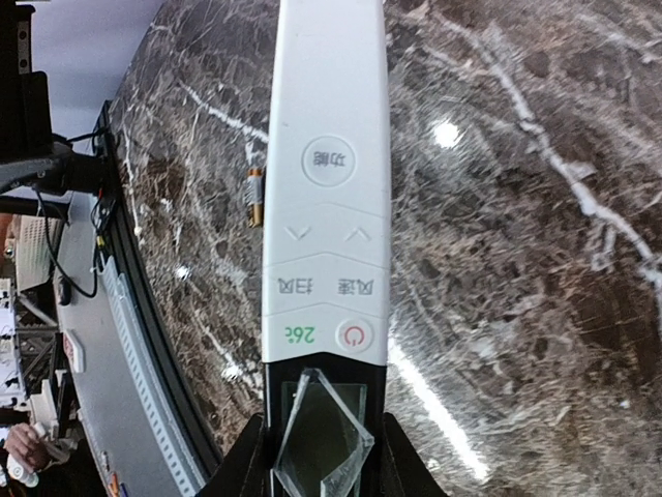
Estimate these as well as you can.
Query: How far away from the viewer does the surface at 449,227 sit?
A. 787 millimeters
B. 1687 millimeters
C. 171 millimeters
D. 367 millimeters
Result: C
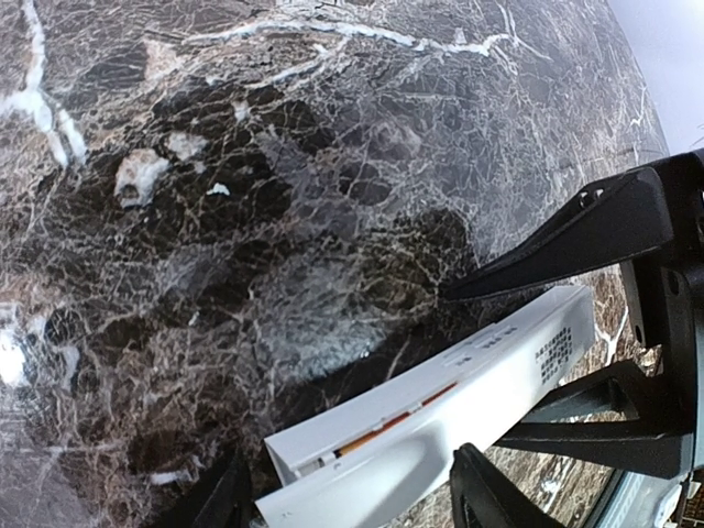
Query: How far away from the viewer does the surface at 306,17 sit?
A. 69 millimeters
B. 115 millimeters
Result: B
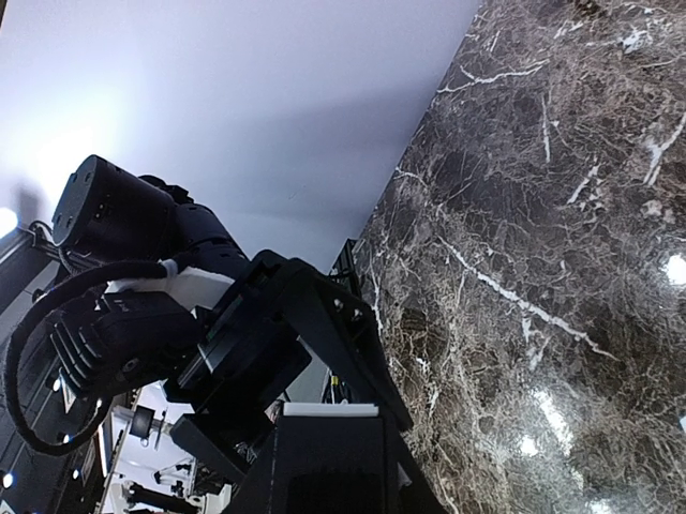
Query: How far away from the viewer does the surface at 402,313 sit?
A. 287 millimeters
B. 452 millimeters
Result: B
